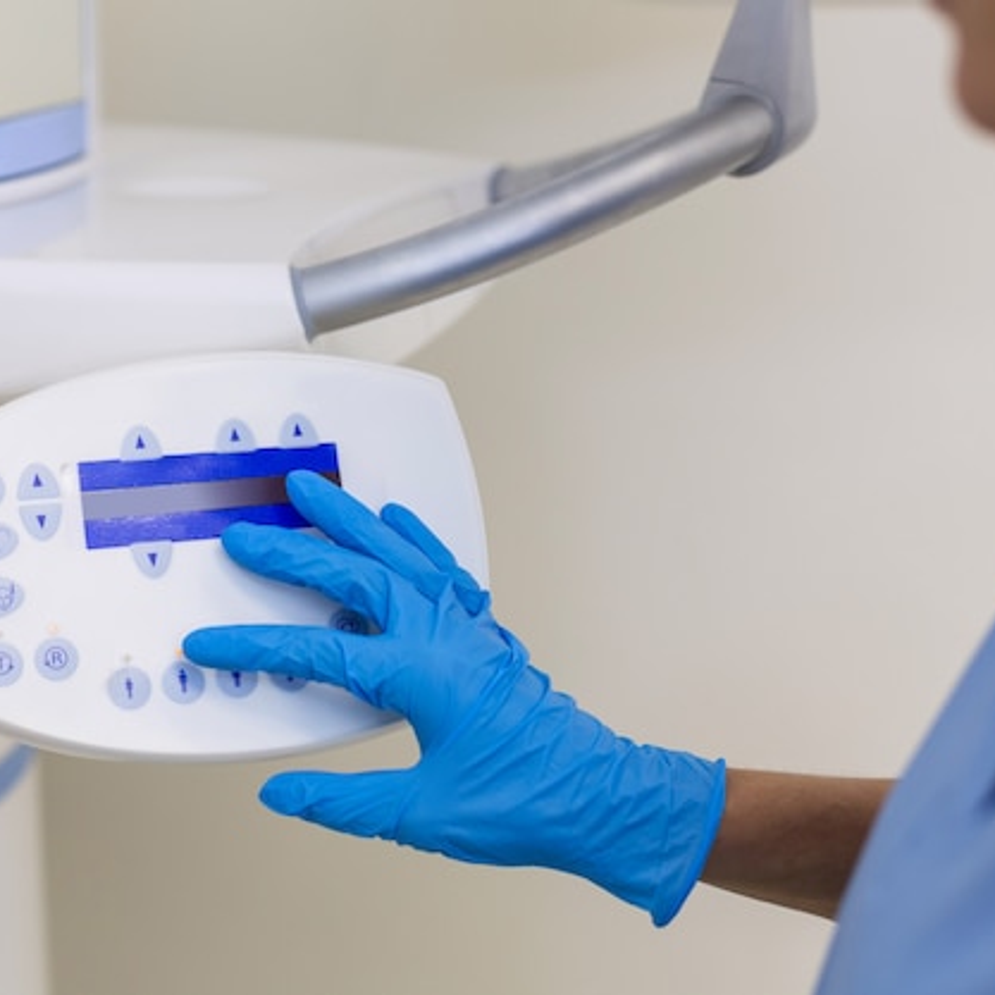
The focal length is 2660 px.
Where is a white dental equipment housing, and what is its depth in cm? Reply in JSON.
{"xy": [134, 549], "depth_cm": 91.8}
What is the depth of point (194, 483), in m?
0.93
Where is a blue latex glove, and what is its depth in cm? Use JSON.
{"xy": [461, 717], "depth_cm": 95.8}
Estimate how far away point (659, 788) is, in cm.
101.9
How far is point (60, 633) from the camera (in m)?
0.90
